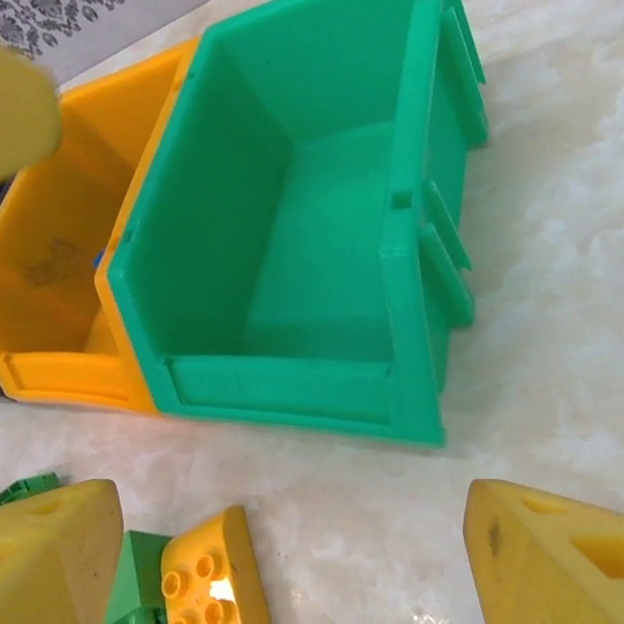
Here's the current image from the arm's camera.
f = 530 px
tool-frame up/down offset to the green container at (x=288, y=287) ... down 3 cm
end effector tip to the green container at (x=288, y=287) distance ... 17 cm
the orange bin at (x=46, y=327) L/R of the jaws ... left
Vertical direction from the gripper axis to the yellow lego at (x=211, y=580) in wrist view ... down
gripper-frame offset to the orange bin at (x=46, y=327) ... left 14 cm, down 7 cm, forward 20 cm
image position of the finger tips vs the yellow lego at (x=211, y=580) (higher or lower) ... higher
